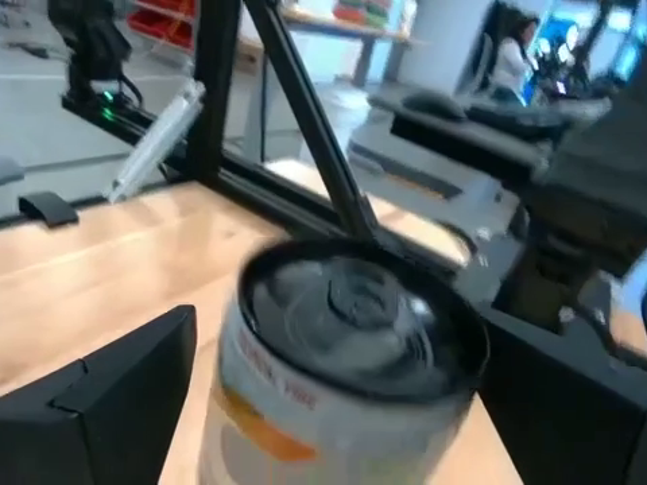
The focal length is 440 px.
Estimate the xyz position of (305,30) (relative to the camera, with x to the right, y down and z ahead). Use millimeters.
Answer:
(-90, -1009, 2067)

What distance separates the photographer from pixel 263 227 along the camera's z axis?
439 millimetres

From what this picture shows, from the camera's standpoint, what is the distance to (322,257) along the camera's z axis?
10.7cm

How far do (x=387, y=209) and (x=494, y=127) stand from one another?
0.405 m

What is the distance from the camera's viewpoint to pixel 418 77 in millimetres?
4552

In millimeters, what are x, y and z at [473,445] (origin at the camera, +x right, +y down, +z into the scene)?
(91, 123, 269)

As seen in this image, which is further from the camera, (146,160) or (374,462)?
(146,160)

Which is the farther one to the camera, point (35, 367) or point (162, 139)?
point (162, 139)

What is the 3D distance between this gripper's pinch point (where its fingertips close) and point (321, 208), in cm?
35.6

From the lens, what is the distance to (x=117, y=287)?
12.07 inches

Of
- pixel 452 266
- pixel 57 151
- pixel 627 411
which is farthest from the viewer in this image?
pixel 57 151

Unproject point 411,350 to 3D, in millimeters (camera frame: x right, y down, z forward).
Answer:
(18, 22, 90)

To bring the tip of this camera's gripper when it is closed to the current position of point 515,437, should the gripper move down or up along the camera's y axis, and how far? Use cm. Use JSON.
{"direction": "down", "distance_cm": 2.0}

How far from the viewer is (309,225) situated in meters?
0.429

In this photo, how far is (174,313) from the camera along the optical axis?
0.311ft

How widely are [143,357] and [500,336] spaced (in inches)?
2.79

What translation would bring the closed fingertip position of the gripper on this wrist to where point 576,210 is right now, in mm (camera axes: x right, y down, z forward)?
(164, -40, 189)

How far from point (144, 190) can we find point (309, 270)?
0.390 metres

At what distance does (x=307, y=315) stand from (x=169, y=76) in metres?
4.481

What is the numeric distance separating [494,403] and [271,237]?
34.2 centimetres

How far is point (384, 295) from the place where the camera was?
100 millimetres

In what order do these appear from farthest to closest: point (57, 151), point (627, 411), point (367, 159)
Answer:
1. point (367, 159)
2. point (57, 151)
3. point (627, 411)

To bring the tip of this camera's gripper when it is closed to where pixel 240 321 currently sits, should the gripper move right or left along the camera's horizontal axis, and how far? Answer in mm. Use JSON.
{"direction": "left", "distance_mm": 19}

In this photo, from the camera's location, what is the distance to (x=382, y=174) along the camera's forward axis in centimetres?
320.7

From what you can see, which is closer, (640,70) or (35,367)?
(35,367)

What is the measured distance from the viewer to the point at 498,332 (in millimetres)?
94

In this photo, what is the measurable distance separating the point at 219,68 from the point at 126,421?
420 mm
